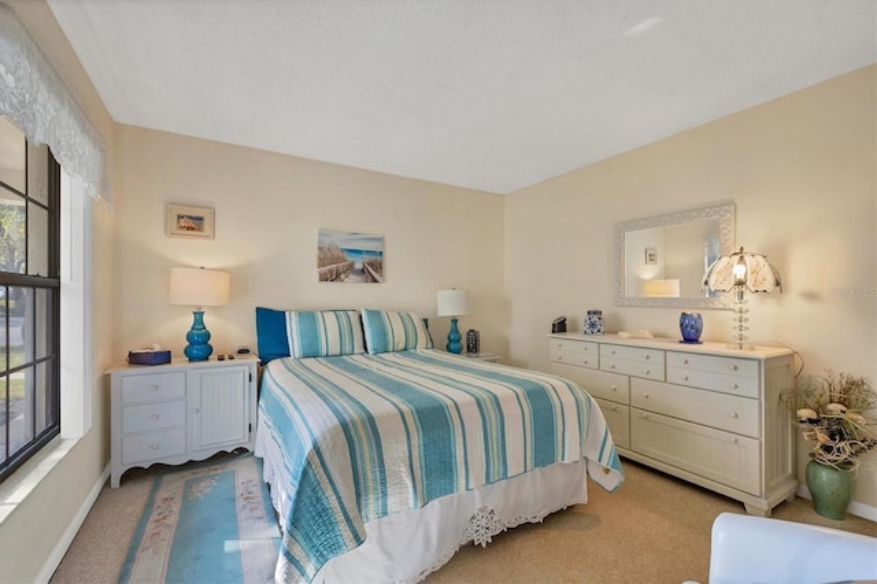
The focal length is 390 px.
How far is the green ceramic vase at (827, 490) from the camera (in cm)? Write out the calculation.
Endpoints: (829, 465), (830, 519)
True size ≈ 28.3 cm
Apparent size = sqrt((830 - 829)^2 + (519 - 465)^2) = 54 px
Depth = focal length * true size / apparent size = 390 * 28.3 / 54 = 204.4 cm
